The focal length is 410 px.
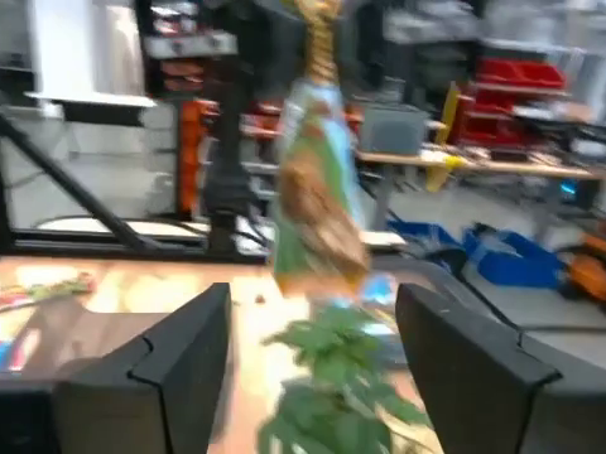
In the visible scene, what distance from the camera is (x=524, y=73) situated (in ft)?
13.228

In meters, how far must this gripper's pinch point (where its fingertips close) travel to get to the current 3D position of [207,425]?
0.042

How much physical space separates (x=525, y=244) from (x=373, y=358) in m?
2.726

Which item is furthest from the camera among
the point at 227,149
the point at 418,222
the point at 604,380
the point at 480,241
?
the point at 418,222

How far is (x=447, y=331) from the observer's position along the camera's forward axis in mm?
83

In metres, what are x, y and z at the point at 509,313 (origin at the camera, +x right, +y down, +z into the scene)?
(1.111, 0.469, 2.276)

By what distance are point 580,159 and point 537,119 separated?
66.1 centimetres

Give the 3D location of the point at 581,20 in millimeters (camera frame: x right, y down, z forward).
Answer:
(2923, -2179, 4498)

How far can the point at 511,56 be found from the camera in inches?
175.28

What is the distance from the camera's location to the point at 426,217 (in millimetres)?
3233

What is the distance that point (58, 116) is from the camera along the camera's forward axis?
4.257 meters

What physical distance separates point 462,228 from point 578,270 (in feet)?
2.584

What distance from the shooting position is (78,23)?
4.324 m

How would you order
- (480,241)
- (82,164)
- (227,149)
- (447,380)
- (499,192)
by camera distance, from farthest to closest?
(499,192) → (82,164) → (480,241) → (227,149) → (447,380)

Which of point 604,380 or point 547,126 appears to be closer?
point 604,380

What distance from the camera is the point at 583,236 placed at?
2504 mm

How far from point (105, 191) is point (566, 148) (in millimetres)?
3656

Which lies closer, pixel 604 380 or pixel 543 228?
pixel 604 380

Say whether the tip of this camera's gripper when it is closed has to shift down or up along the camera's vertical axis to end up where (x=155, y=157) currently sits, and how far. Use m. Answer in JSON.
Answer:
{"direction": "up", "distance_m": 0.504}

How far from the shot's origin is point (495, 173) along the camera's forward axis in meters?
2.359

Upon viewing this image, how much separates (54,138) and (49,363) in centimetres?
452.0

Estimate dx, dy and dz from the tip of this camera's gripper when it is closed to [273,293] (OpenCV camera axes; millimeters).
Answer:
(-50, 82, 513)

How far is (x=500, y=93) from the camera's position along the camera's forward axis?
12.540ft

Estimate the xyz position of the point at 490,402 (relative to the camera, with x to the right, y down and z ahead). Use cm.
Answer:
(3.1, 3.0, 7.0)

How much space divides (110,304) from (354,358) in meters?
0.380

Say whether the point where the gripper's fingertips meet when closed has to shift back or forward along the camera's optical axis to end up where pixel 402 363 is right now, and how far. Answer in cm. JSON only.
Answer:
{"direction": "forward", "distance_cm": 37.3}

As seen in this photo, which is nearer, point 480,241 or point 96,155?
point 480,241
